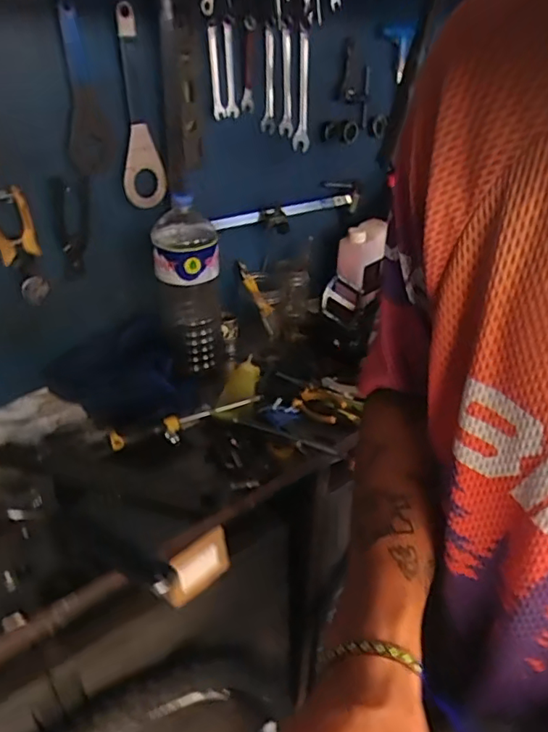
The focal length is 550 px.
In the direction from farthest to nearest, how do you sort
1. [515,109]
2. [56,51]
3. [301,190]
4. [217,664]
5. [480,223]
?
[301,190]
[217,664]
[56,51]
[480,223]
[515,109]

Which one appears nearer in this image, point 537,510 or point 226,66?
point 537,510

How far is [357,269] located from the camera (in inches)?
45.54

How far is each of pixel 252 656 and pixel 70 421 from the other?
0.485 m

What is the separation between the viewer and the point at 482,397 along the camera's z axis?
27.0 cm

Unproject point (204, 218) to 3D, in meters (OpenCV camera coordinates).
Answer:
(-0.121, -0.260, 0.978)

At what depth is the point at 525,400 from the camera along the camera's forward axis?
24.8 centimetres

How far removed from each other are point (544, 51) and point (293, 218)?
35.30 inches

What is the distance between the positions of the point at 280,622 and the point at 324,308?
1.959ft

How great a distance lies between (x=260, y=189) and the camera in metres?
1.046

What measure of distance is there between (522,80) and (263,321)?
919mm

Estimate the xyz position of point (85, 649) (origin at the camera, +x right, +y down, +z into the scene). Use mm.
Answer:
(-232, 351, 687)

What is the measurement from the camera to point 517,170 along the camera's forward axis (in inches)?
9.04

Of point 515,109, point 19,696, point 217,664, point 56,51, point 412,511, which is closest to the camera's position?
point 515,109

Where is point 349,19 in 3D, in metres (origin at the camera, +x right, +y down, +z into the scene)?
(0.141, -0.642, 1.028)

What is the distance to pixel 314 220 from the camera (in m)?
1.127

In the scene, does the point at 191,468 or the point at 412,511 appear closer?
the point at 412,511

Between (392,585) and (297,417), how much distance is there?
559 millimetres

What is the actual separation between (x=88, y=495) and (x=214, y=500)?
0.538 feet

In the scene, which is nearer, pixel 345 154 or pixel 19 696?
pixel 19 696

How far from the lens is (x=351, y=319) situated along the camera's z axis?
44.63 inches

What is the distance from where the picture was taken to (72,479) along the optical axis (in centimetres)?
75.5

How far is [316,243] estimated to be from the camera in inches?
45.38
